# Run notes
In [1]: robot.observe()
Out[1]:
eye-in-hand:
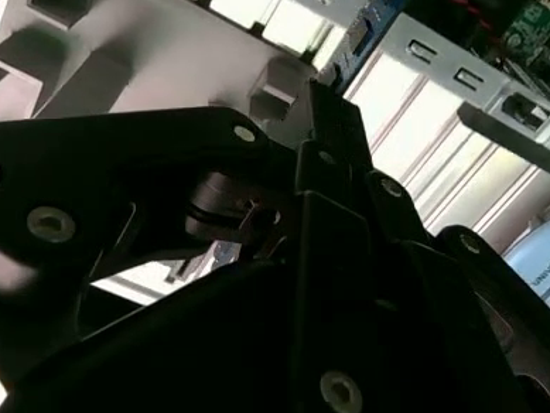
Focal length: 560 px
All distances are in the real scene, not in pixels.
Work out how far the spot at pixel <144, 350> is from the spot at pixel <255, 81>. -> 33.4 cm
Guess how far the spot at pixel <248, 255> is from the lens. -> 11.6 cm
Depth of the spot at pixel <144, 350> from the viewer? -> 6.9 cm
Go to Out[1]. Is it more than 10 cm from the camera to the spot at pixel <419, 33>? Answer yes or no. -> yes
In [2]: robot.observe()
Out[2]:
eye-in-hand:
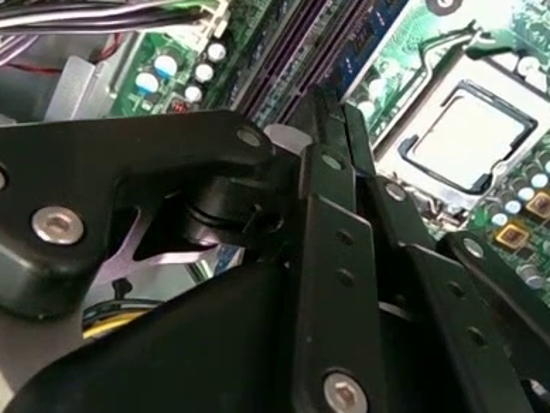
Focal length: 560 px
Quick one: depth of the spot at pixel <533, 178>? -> 21.0 cm
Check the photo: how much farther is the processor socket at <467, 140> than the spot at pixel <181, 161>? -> 10.2 cm
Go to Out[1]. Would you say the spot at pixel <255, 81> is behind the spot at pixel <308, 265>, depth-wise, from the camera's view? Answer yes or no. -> yes
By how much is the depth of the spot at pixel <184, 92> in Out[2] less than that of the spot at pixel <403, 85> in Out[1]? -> 19.3 cm
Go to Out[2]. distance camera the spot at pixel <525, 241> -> 22.9 cm
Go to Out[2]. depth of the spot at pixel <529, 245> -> 23.9 cm
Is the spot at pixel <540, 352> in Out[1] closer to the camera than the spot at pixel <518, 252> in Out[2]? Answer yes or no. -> yes
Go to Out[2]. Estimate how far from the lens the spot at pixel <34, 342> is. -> 7.3 cm
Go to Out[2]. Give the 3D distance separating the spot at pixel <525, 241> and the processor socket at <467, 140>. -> 5.6 cm
